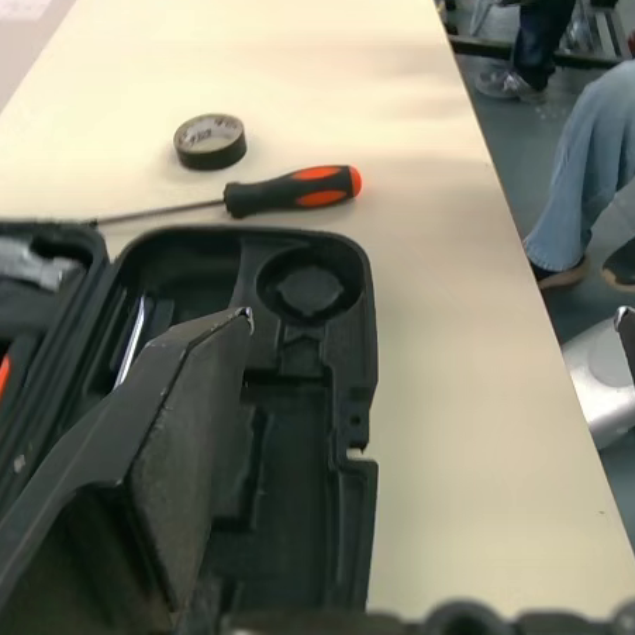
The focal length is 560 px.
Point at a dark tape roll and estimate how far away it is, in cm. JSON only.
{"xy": [211, 142], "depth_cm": 40.4}
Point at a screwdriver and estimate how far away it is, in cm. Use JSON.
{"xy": [324, 185], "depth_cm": 37.0}
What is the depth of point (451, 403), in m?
0.279
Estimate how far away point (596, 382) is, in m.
0.465
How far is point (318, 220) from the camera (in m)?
0.370
